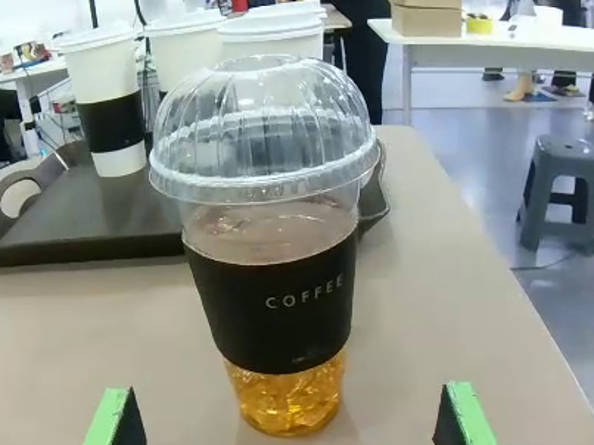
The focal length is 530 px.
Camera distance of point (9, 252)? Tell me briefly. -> 41.6 centimetres from the camera.
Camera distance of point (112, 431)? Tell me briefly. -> Maybe 11.3 centimetres.
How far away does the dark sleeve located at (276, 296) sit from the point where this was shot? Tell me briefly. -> Depth: 20.6 centimetres.
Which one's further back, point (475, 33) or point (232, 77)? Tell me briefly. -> Looks like point (475, 33).
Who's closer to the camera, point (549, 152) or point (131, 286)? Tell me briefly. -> Point (131, 286), I think.
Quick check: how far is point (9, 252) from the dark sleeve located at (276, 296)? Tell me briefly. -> Approximately 32.0 centimetres.
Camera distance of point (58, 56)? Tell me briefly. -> Looks like 207.0 centimetres.
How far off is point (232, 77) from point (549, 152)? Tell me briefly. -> Somewhere around 199.6 centimetres.
